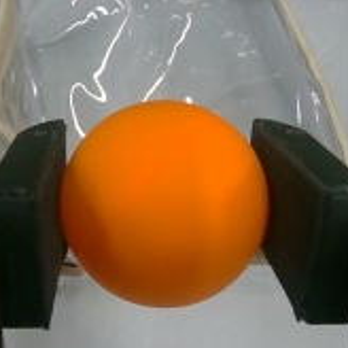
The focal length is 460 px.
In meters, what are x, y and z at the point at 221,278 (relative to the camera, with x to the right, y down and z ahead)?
(0.009, 0.021, 0.092)

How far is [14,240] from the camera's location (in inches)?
2.99

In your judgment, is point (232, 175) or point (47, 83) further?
point (47, 83)

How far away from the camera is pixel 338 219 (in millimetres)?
79

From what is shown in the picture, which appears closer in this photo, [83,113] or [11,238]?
[11,238]

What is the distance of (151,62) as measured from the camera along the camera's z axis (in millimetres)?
380

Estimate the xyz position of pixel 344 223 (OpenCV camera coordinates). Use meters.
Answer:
(0.028, 0.008, 0.080)

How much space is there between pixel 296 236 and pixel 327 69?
31.9 centimetres

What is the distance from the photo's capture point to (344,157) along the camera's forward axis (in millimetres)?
344

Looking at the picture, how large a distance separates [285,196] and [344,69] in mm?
319

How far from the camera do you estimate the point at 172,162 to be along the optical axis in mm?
89

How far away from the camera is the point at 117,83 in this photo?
1.227 feet

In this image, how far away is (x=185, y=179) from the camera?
8.8cm

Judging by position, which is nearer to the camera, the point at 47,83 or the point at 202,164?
the point at 202,164

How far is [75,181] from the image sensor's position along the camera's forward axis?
9.2 cm

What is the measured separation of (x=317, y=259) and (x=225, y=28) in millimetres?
340

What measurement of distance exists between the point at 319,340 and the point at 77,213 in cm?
26.8
